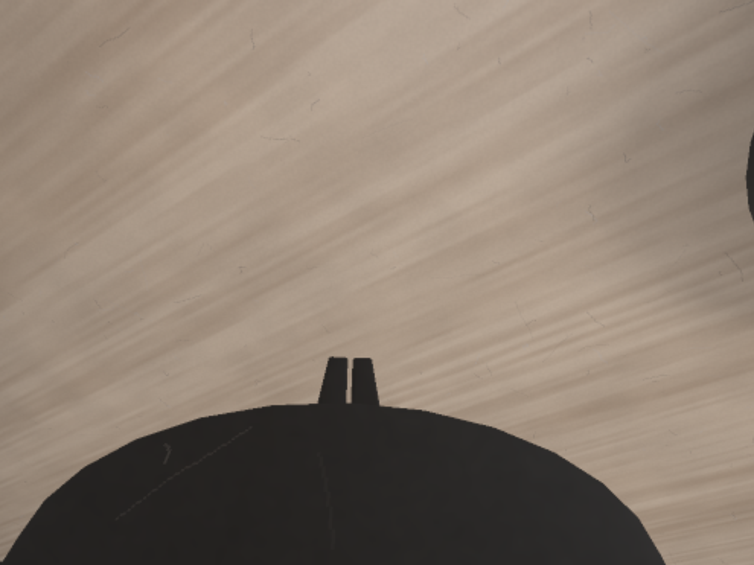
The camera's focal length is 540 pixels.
Input: Would moving the gripper 9.7 centimetres in its pointing direction leave it still before the spot at column 693, row 530? Yes or no?
Output: no
Input: The distance from the gripper fingertips to the spot at column 130, row 142 is what? Roughly is fine.
Output: 9 centimetres
Input: Relative to where the hand is now, is the spot at column 693, row 530 left or right?
Output: right
Input: Relative to the gripper, where exactly is the spot at column 373, row 220: left/right, above/below, ahead/behind? Roughly is fine.
Output: 1 centimetre right, 2 centimetres up, 6 centimetres forward
Input: Homework: in the wrist camera image, how far above or below the gripper axis is the spot at column 693, row 530? Roughly is fine.
Output: 14 centimetres down
